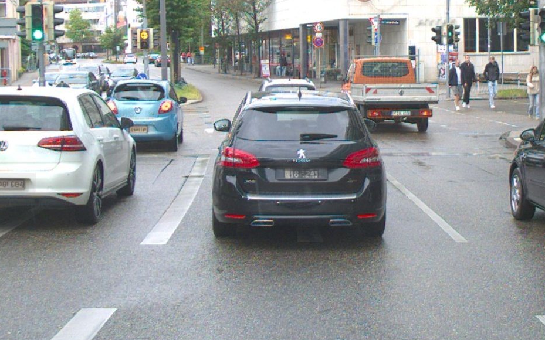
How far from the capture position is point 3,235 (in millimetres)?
9993

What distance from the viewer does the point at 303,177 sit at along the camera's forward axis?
349 inches

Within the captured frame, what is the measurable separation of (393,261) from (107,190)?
4.11 m

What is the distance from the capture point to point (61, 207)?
10.5m

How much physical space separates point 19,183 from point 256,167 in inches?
106

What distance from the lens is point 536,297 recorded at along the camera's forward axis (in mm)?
6916

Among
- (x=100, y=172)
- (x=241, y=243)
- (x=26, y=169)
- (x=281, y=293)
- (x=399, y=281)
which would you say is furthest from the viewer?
(x=100, y=172)

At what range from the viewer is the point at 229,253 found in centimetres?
887

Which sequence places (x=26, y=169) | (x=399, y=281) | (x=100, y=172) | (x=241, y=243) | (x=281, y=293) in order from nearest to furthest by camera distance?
(x=399, y=281)
(x=281, y=293)
(x=241, y=243)
(x=26, y=169)
(x=100, y=172)

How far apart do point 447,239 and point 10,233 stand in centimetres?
453

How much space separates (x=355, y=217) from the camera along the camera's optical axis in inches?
348

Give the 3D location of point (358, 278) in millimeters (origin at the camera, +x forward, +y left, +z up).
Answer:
(7691, -694, -831)

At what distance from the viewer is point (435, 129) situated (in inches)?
1013

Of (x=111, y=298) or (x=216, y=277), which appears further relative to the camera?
(x=216, y=277)

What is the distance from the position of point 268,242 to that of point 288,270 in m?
0.56

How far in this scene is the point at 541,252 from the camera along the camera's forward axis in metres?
8.72

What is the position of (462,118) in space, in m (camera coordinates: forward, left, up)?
(29.86, -6.06, 1.56)

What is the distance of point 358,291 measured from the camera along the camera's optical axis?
7.34m

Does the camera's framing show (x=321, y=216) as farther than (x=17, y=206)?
No

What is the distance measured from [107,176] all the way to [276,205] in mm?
2968

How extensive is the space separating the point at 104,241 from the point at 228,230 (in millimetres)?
1278

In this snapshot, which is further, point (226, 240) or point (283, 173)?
point (226, 240)

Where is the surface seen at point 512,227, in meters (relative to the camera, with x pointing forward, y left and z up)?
(10.48, -2.67, -0.61)
